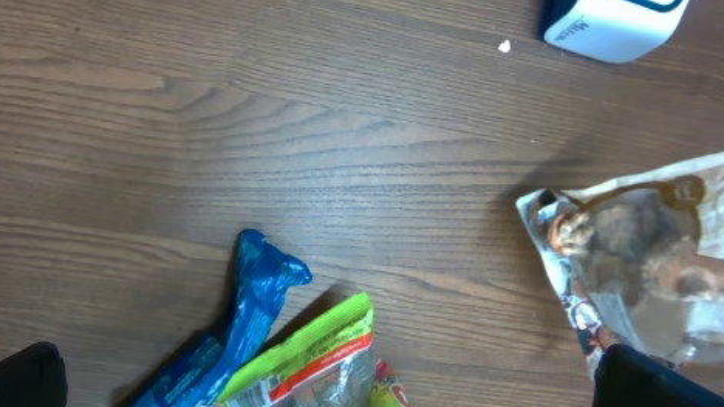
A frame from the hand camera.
**Report the depth value at the snack bag at pixel [314, 393]. Answer in inches.**
Maybe 13.6 in.

**End effector frame, image vertical: up or down toward the snack bag at pixel [314, 393]?**
Shift down, then it points at the snack bag at pixel [314, 393].

